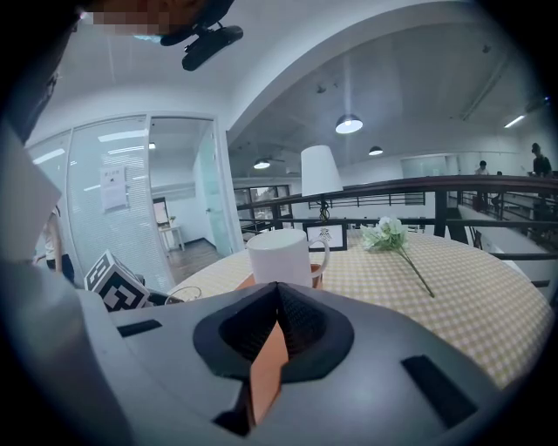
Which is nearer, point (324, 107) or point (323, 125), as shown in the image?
point (324, 107)

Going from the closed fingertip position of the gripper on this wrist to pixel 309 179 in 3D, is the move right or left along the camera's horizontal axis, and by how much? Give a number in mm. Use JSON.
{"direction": "right", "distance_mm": 114}

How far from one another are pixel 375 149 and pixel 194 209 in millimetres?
6390

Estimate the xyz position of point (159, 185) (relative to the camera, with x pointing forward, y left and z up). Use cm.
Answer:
(295.0, 342.9, 98.4)

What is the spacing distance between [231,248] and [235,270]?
1.529 meters

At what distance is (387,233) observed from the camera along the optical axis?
1.151ft

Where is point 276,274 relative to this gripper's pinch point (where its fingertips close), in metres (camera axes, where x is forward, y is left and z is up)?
(0.046, -0.004, -0.014)

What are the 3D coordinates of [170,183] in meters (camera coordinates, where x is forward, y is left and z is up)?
(3.166, 3.221, 1.090)

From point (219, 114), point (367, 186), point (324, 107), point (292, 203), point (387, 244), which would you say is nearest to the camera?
point (387, 244)

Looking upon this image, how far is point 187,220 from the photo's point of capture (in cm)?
373.2

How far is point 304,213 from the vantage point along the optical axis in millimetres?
6862

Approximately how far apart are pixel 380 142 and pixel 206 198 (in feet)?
18.738

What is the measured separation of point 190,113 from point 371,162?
583.3cm

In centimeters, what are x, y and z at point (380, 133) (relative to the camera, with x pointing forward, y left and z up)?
(340.5, -352.0, 301.2)

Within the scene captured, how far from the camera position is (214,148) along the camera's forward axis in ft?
5.189

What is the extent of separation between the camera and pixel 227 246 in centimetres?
194.4

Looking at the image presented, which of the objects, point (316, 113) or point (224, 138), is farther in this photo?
point (316, 113)

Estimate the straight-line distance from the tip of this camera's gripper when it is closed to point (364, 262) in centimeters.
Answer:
34.7

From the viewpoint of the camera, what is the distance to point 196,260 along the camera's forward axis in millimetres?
2525

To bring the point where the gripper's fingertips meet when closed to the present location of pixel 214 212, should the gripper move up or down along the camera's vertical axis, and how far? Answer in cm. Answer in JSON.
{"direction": "up", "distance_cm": 18.6}

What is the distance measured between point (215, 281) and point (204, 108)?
2227 mm

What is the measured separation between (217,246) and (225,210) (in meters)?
0.976

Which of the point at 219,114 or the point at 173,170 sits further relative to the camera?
the point at 173,170

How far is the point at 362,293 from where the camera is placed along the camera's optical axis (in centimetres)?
22.5

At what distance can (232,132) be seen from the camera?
1704 millimetres

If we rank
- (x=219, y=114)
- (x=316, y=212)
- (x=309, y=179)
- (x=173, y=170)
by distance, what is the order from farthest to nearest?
1. (x=316, y=212)
2. (x=173, y=170)
3. (x=219, y=114)
4. (x=309, y=179)

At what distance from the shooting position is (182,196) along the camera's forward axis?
11.833 feet
